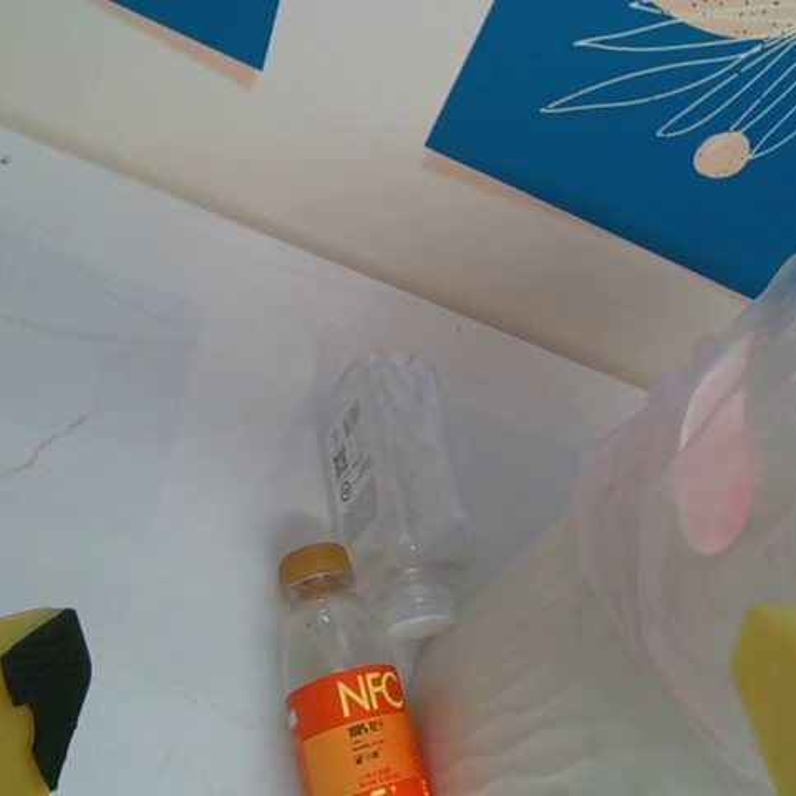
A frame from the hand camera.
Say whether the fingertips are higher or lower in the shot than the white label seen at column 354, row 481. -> The fingertips are lower in the shot.
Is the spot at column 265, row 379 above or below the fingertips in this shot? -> The spot at column 265, row 379 appears above the fingertips in the shot.
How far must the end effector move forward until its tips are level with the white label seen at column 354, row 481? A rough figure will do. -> 26 centimeters more.
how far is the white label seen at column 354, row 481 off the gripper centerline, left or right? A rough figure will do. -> Probably 3 centimeters left.
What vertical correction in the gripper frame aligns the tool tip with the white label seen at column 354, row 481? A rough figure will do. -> The gripper should go 14 centimeters down.
